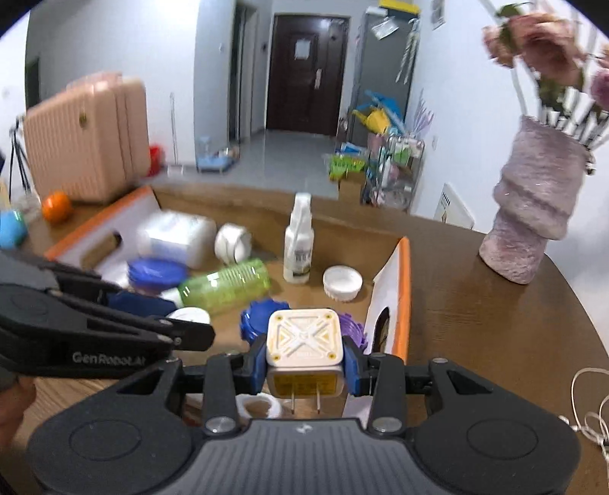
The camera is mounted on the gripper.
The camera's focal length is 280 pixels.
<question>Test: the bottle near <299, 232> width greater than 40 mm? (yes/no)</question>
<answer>no</answer>
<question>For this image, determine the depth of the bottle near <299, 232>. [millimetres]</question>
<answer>The camera is 263 mm from the bottle near <299, 232>.</answer>
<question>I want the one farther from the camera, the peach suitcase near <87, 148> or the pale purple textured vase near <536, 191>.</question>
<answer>Looks like the peach suitcase.</answer>
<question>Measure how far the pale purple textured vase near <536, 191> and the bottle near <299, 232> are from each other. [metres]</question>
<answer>Roughly 0.310 m.</answer>
